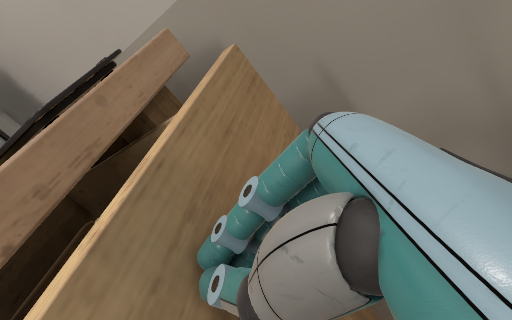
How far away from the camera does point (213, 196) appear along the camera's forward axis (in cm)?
22.9

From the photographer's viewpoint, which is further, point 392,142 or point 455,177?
point 392,142

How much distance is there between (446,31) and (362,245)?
50.0 cm

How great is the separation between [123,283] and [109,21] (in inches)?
22.13

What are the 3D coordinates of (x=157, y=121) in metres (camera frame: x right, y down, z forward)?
(-0.133, -0.052, 0.444)

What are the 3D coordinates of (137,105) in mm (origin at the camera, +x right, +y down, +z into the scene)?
(-133, -61, 369)

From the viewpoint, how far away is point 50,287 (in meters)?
0.146

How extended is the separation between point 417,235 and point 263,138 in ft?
0.789

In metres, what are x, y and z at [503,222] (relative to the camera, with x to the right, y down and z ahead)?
(0.046, 0.012, 0.061)

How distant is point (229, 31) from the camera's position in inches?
21.45

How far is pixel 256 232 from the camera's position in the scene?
0.199 m

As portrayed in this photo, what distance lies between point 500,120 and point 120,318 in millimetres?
613

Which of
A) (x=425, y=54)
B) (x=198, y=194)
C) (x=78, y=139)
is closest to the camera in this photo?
(x=198, y=194)

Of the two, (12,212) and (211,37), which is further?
(211,37)

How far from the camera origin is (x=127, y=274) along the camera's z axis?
16.3 centimetres

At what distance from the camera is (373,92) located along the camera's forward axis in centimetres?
55.4

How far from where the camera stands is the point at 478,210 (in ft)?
0.214

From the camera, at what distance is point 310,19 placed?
1.643 ft

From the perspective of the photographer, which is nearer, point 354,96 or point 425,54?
point 425,54

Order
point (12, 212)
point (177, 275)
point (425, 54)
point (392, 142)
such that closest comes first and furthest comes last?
point (392, 142) → point (177, 275) → point (12, 212) → point (425, 54)

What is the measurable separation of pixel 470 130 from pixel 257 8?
0.410 meters

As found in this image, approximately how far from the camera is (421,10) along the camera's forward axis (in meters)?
0.457

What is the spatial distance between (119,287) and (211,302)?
45 millimetres
